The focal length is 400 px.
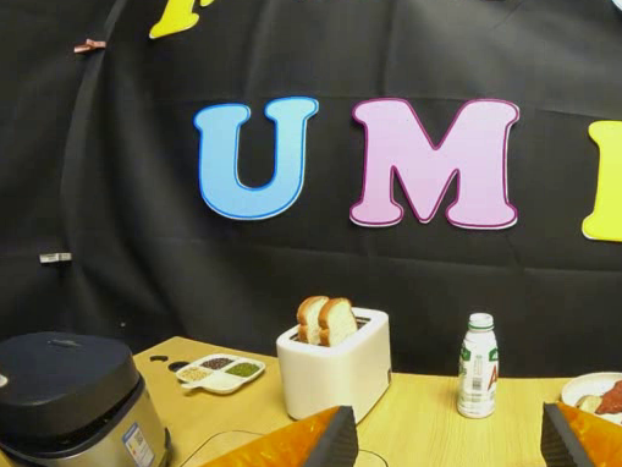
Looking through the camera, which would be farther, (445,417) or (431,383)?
(431,383)

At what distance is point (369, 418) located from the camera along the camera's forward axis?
23.23 inches

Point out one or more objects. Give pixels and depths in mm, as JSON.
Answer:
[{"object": "white toaster", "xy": [335, 372], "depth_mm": 539}, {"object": "small bottle", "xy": [478, 366], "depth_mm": 528}, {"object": "divided dish", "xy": [221, 372], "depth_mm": 750}]

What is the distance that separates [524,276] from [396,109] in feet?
1.67

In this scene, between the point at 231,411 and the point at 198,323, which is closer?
the point at 231,411

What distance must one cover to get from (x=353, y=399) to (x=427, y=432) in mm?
129

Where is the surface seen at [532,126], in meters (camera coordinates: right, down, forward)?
(0.460, -0.272, 0.727)

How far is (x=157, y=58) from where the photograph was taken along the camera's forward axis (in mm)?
976

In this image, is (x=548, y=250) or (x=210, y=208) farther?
(x=210, y=208)

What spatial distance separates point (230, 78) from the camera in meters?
0.93

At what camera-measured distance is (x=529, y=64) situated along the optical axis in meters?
0.72

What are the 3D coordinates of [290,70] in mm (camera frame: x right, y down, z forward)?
(-78, -436, 888)

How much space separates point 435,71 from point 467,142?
204 mm

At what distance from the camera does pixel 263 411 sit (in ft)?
2.03

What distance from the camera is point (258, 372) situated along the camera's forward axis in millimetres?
748

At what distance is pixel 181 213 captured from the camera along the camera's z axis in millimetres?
960

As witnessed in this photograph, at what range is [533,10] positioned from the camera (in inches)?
27.72

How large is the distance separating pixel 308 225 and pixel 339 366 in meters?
0.42
